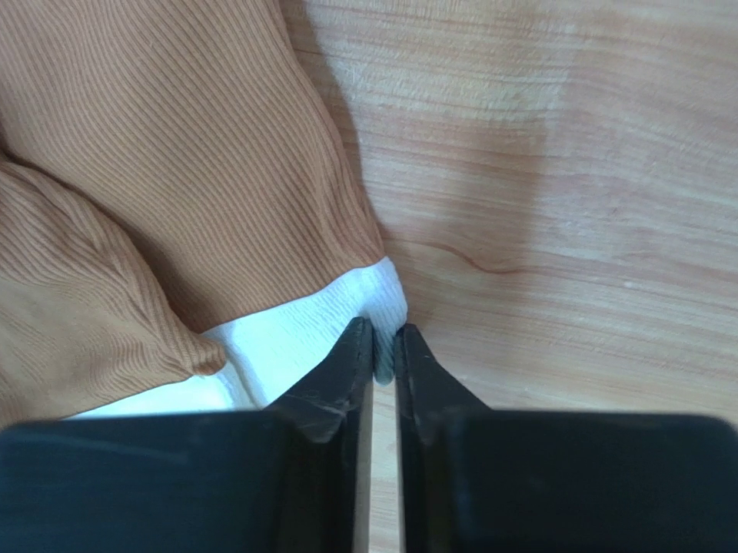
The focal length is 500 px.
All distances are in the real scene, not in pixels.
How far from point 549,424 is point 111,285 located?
138mm

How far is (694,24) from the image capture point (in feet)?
0.346

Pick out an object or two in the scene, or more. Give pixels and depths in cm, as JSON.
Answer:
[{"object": "brown cloth", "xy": [112, 197], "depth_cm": 14.2}]

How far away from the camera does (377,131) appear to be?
0.129m

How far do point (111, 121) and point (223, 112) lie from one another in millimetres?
30

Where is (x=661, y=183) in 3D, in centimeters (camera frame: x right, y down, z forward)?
(7.3, -2.3, 12.0)

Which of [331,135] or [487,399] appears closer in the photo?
[331,135]

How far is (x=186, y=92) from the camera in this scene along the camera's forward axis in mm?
127

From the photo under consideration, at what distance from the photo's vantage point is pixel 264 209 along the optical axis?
13.7 cm

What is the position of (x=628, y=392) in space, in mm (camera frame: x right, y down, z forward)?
(78, 35, 145)

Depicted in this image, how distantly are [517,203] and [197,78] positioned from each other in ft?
0.288

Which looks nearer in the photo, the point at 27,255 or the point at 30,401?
the point at 27,255

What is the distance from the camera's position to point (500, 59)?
0.116 meters

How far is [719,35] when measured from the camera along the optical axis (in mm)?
105

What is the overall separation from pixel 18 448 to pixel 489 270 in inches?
4.71

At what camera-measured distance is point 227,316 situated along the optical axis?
155mm

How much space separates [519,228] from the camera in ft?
0.433

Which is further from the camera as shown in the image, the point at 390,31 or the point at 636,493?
the point at 390,31
